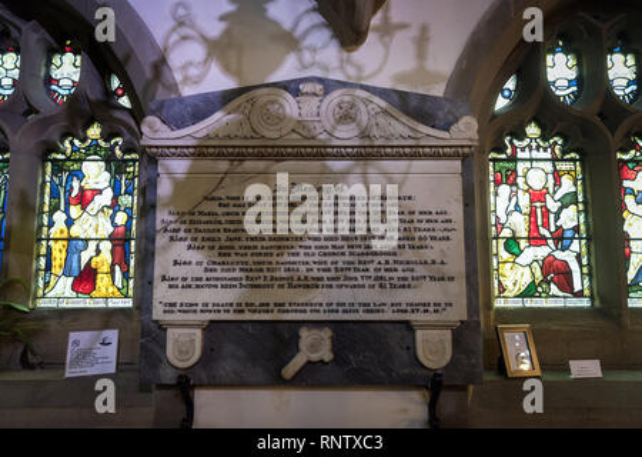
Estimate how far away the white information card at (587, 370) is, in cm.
255.3
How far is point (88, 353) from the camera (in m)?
2.564
